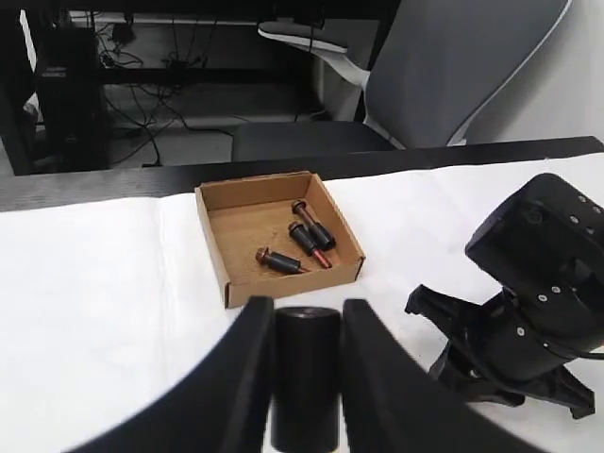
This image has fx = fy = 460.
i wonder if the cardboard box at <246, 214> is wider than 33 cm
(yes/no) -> No
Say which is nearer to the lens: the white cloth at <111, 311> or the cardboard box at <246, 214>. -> The white cloth
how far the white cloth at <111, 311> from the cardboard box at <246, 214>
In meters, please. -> 0.194 m
